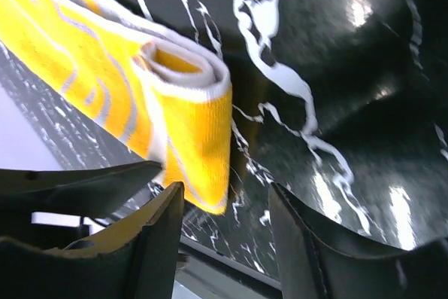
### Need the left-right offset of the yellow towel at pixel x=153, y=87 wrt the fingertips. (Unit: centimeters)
left 3.5

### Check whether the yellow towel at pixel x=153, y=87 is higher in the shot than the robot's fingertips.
yes

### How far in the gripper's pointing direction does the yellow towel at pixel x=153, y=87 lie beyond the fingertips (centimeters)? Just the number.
3.4

